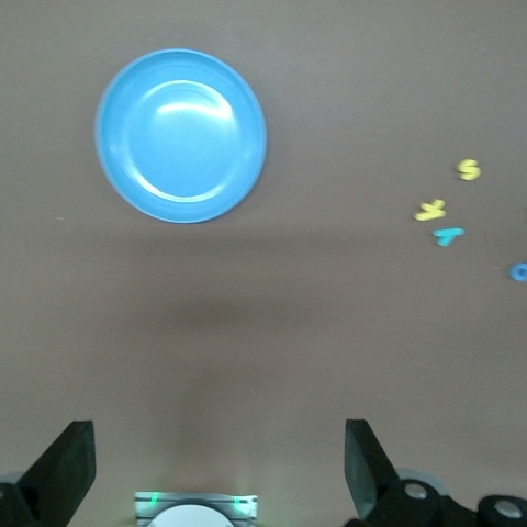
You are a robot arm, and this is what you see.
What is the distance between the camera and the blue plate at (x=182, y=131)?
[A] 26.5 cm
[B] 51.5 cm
[B] 51.5 cm
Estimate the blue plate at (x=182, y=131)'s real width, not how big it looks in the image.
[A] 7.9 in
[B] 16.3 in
[A] 7.9 in
